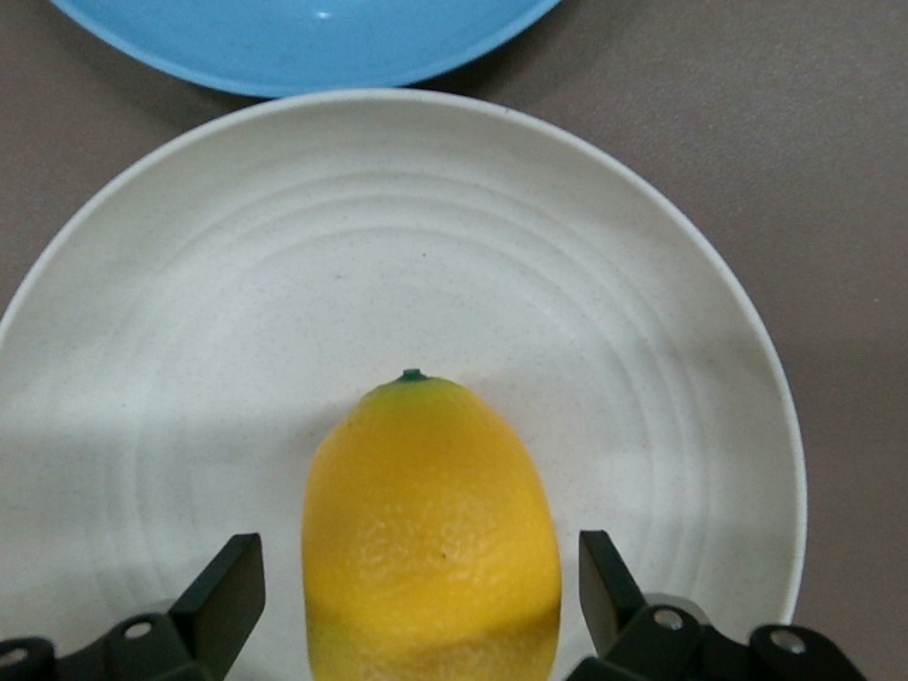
Query: How far must I translate sideways so my jaws align with the lemon?
Result: 5 millimetres to the right
Query: What depth does the camera see the lemon at?
Result: 109 millimetres
